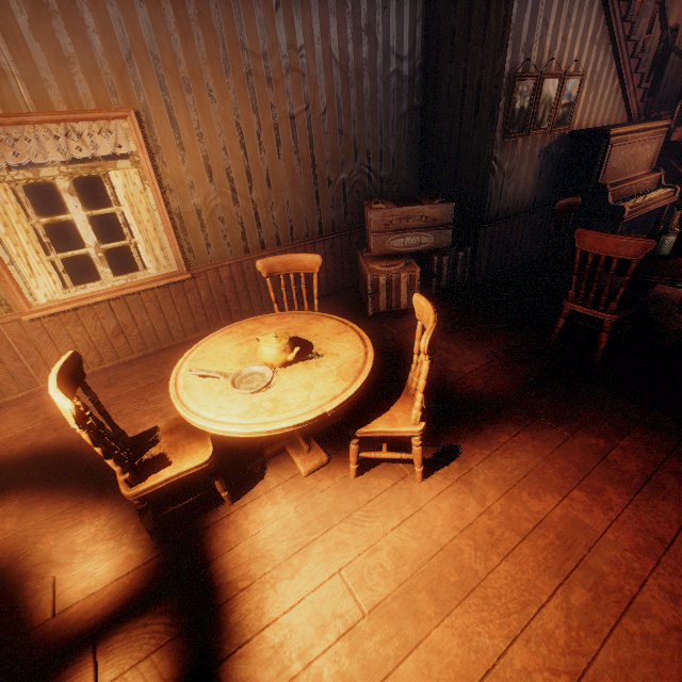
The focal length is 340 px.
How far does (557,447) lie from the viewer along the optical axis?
2.55m

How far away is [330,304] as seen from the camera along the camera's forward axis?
4.95m

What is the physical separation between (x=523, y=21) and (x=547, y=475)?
4691mm

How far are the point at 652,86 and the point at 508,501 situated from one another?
7.60 metres

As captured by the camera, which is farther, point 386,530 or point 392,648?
point 386,530

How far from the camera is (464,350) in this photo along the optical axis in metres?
3.71

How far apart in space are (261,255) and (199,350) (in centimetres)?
223

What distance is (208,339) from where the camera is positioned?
8.88 feet

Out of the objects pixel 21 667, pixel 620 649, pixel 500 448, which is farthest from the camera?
pixel 500 448

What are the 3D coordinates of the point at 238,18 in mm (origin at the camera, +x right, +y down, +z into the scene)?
(-1021, -3202, 3387)

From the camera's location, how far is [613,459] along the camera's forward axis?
2.42 meters

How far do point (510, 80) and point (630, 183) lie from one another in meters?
2.70

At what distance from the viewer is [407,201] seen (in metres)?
4.63

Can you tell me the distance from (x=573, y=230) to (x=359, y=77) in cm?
393

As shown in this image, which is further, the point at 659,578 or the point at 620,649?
the point at 659,578

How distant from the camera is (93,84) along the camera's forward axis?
9.89ft

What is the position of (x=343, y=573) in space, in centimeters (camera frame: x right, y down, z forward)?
(2, 132, 194)

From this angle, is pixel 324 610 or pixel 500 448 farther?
pixel 500 448

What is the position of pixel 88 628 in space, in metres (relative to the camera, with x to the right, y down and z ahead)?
(-1.34, 1.53, 1.82)

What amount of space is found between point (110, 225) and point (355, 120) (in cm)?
685

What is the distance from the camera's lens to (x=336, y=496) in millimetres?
2355

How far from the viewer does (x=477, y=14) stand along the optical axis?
3904 millimetres

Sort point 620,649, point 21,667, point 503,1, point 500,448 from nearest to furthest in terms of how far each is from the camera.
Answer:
point 620,649, point 21,667, point 500,448, point 503,1
